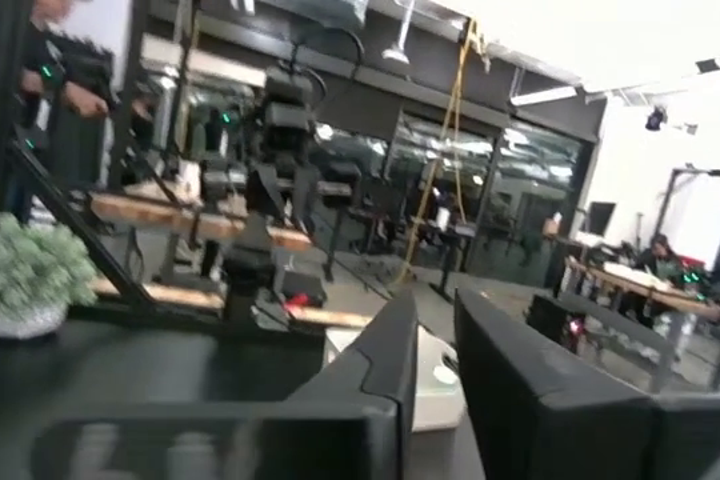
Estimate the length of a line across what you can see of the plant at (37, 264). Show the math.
Real span ≈ 10.4 cm
Edges: (37, 227), (37, 307)
Span in pixels = 307 - 227 = 80 px
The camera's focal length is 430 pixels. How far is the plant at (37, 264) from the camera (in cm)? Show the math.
Depth = focal length · real span / span in pixels = 430 · 10.4 / 80 = 55.9 cm
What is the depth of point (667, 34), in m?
3.323
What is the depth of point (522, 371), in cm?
6.5
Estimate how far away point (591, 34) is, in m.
3.734
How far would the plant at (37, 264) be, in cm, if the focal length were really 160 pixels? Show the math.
Depth = focal length · real span / span in pixels = 160 · 10.4 / 80 = 20.8 cm
